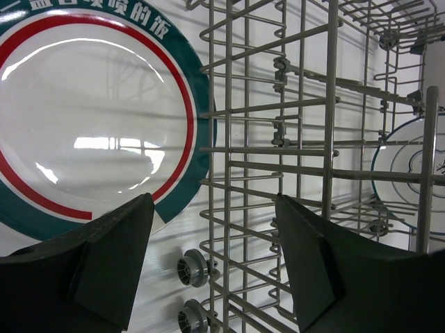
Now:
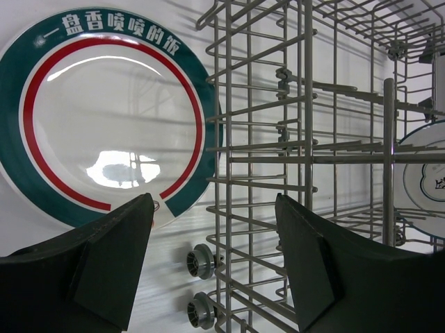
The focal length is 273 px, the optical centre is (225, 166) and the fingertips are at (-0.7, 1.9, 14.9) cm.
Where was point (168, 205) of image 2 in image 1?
[157, 210]
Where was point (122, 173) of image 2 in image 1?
[102, 174]
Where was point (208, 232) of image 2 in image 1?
[199, 236]
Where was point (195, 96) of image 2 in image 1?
[186, 86]
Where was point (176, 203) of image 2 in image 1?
[165, 207]
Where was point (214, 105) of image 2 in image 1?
[208, 98]
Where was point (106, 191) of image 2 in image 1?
[85, 198]
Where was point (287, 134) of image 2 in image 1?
[283, 129]
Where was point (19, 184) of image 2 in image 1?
out of view
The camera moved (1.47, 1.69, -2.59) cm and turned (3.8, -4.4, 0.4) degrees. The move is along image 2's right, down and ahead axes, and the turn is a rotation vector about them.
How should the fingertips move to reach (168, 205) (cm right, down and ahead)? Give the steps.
Same point in image 1: (157, 210)
Lens distortion: small
Corrected for the turn = (157, 210) rotated by (-3.8, 4.4, -0.4) degrees = (179, 228)
Disparity in y = 228 − 205 = 23 px
Pixels from centre = 228 − 166 = 62 px
Depth = (focal length × move down − pixels from centre × move ahead) ÷ disparity = (273 × 1.69 − 62 × (-2.59)) ÷ 23 = (461.37 − (-160.58)) ÷ 23 = 621.95 ÷ 23 = 27.0 cm
Right of the camera = (x − centre x) × depth ÷ focal length = (168 − 225) × 27.0 ÷ 273 = -5.6 cm
Down from the camera = (y − centre y) × depth ÷ focal length = (205 − 166) × 27.0 ÷ 273 = 3.9 cm
From the fingertips = (right, down, depth) − fingertips = (-5.6, 3.9, 27.0) − (-0.7, 1.9, 14.9) = (-4.9, 2.0, 12.1) cm
Would closing now pinch that exact spot? no
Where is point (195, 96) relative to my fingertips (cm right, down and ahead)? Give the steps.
Same point in image 1: (186, 86)
Lens distortion: small
Corrected for the turn = (186, 86) rotated by (-3.8, 4.4, -0.4) degrees = (207, 106)
Disparity in x = 207 − 195 = 12 px
Pixels from centre = 207 − 225 = -18 px
Depth = (focal length × move right − pixels from centre × move ahead) ÷ disparity = (273 × 1.47 − (-18) × (-2.59)) ÷ 12 = (401.31 − 46.62) ÷ 12 = 354.69 ÷ 12 = 29.6 cm
Right of the camera = (x − centre x) × depth ÷ focal length = (195 − 225) × 29.6 ÷ 273 = -3.3 cm
Down from the camera = (y − centre y) × depth ÷ focal length = (96 − 166) × 29.6 ÷ 273 = -7.6 cm
From the fingertips = (right, down, depth) − fingertips = (-3.3, -7.6, 29.6) − (-0.7, 1.9, 14.9) = (-2.6, -9.5, 14.7) cm
Would closing now pinch that exact spot? no
